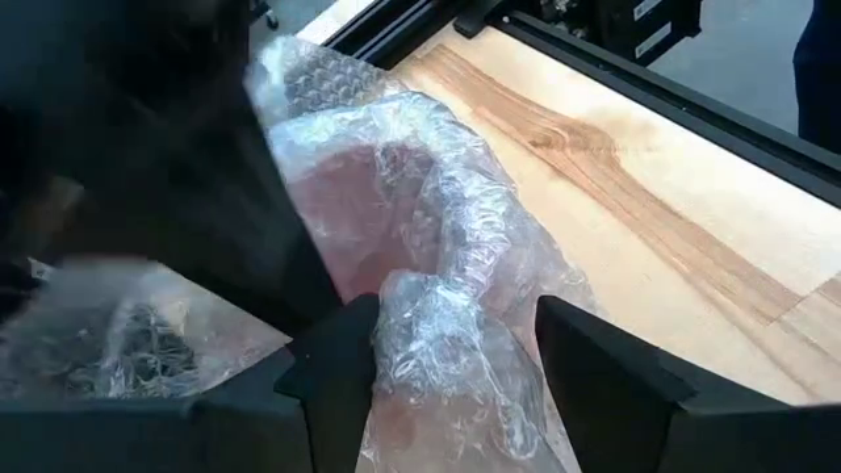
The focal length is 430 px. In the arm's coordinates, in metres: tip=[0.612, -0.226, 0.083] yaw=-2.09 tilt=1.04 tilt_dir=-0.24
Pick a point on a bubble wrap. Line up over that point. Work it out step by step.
Bubble wrap: at (463, 300)
Spot straight below the gripper: (463, 314)
Gap right in the image ≈ 0.003 m
Gap up in the image ≈ -0.001 m
Image right, in the arm's axes = (cos(yaw), sin(yaw)) = (cos(-2.09), sin(-2.09)) = (-0.496, -0.868)
Image up, in the arm's axes = (-sin(yaw), cos(yaw)) = (0.868, -0.496)
Move = gap right × image right + gap up × image up = 0.003 × (-0.496, -0.868) + (-0.001) × (0.868, -0.496) = (-0.002, -0.002) m
Goal = tip + move = (0.612, -0.226) + (-0.002, -0.002) = (0.610, -0.228) m
Distance to move = √((-0.002)² + (-0.002)²) = 0.003 m
Lined up to begin with (within 0.02 m)? 0.003 < 0.02, so yes
